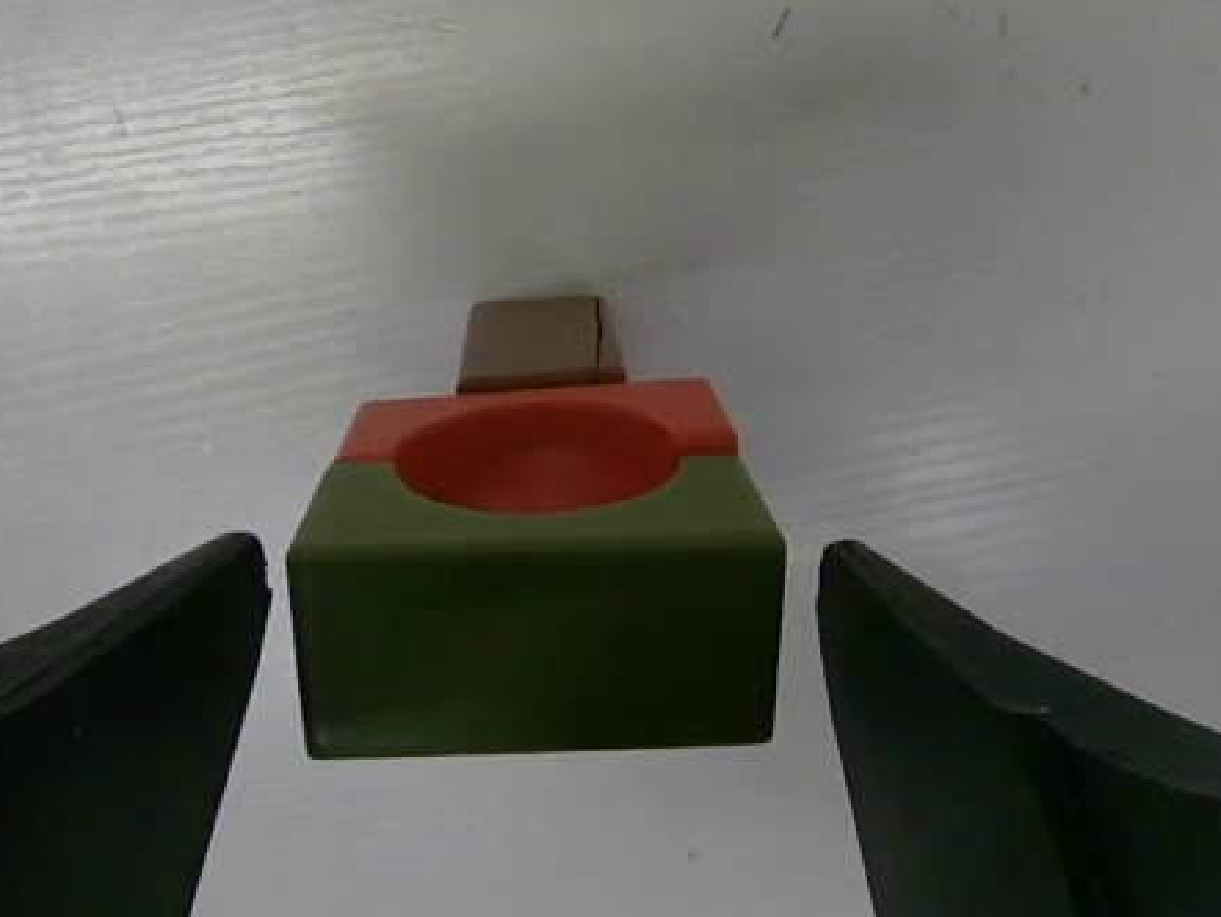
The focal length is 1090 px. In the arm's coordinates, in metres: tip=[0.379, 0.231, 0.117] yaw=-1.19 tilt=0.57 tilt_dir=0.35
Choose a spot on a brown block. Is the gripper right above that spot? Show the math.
Brown block: pixel (520, 343)
Spot straight below the gripper: (537, 564)
Offset right in the image ≈ -0.005 m
Offset up in the image ≈ 0.016 m
Image right, in the arm's axes = (cos(yaw), sin(yaw)) = (cos(-1.19), sin(-1.19)) = (0.372, -0.928)
Image up, in the arm's axes = (-sin(yaw), cos(yaw)) = (0.928, 0.372)
Move = offset right × image right + offset up × image up = -0.005 × (0.372, -0.928) + 0.016 × (0.928, 0.372) = (0.013, 0.011) m
Goal = tip + move = (0.379, 0.231) + (0.013, 0.011) = (0.392, 0.242) m
Distance to move = √(0.013² + 0.011²) = 0.017 m
Lined up (within 0.02 m)? 0.017 < 0.02, so yes
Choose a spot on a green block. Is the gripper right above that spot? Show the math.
Green block: pixel (459, 633)
Spot straight below the gripper: (537, 564)
Offset right in the image ≈ -0.009 m
Offset up in the image ≈ 0.000 m
Image right, in the arm's axes = (cos(yaw), sin(yaw)) = (cos(-1.19), sin(-1.19)) = (0.372, -0.928)
Image up, in the arm's axes = (-sin(yaw), cos(yaw)) = (0.928, 0.372)
Move = offset right × image right + offset up × image up = -0.009 × (0.372, -0.928) + 0.000 × (0.928, 0.372) = (-0.003, 0.008) m
Goal = tip + move = (0.379, 0.231) + (-0.003, 0.008) = (0.376, 0.239) m
Distance to move = √((-0.003)² + 0.008²) = 0.009 m
Lined up (within 0.02 m)? 0.009 < 0.02, so yes
